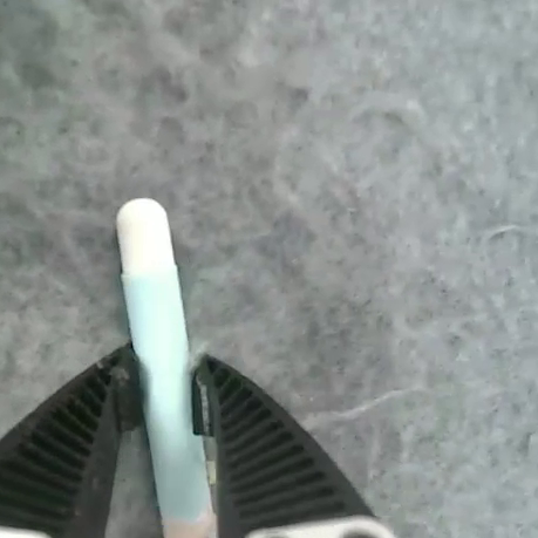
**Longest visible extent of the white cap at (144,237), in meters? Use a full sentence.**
Physically, the white cap at (144,237) is about 0.02 m in length.

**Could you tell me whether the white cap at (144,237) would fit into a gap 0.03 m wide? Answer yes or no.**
yes

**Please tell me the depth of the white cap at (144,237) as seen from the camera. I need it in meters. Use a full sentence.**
Judging by eye, the white cap at (144,237) is 0.13 m from the camera.

